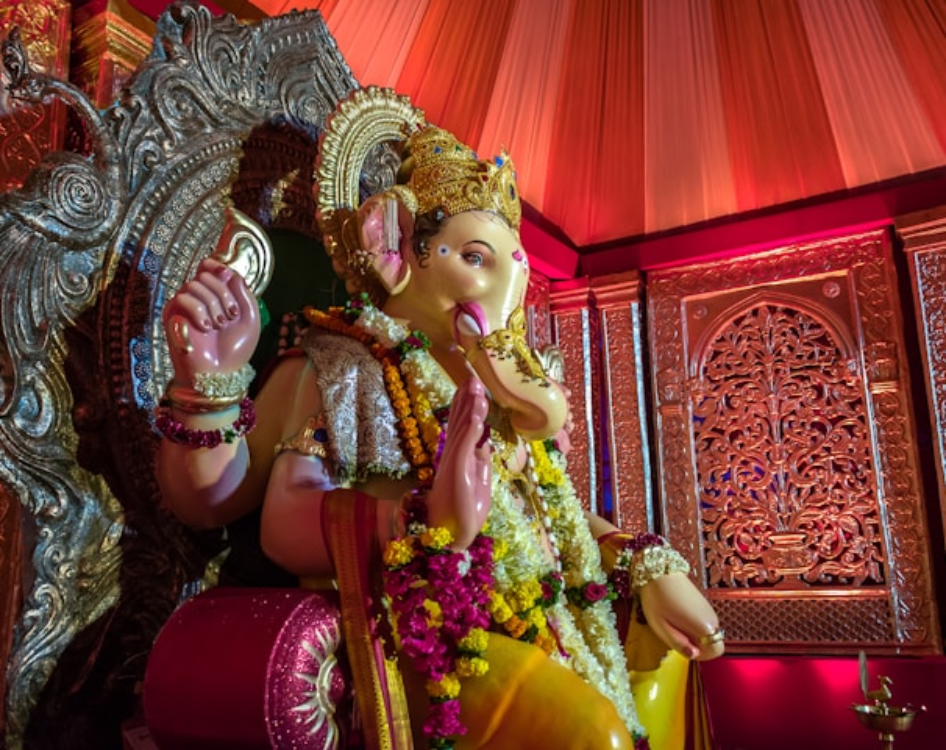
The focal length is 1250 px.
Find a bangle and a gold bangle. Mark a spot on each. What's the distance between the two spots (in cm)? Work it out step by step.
Bangle: pixel (205, 435), depth ≈ 250.7 cm
Gold bangle: pixel (200, 400), depth ≈ 249.0 cm
Difference across the image ≈ 6.9 cm
Depth difference = 250.7 − 249.0 = 1.7 cm
Straight-line distance = √(difference across the image² + depth difference²) = √(6.9² + 1.7²) = 7.1 cm
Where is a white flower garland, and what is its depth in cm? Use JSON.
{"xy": [526, 544], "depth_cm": 272.6}
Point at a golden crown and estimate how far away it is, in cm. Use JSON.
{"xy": [420, 164], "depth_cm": 311.6}
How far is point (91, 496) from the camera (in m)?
2.74
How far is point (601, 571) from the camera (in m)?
3.00
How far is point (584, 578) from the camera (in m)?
2.94
